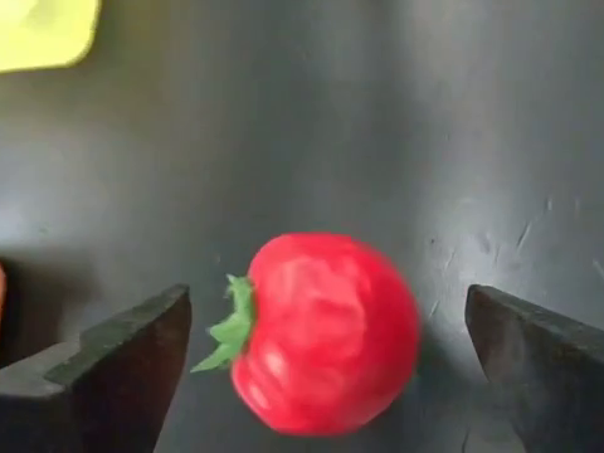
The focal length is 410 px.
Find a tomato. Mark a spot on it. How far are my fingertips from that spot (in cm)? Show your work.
Where the fingertips would meet: at (332, 301), depth ≈ 11.0 cm
Tomato: at (317, 335), depth ≈ 11.6 cm
Ahead = object depth - fingertip depth = 11.6 - 11.0 = 0.6 cm
Right of the fingertips ≈ -0.3 cm
Down from the fingertips ≈ 1.1 cm
Total distance = √(ahead² + right² + down²) = √(0.6² + (-0.3)² + 1.1²) = 1.3 cm
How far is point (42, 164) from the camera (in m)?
0.240
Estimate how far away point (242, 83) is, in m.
0.220
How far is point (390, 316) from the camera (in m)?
0.122
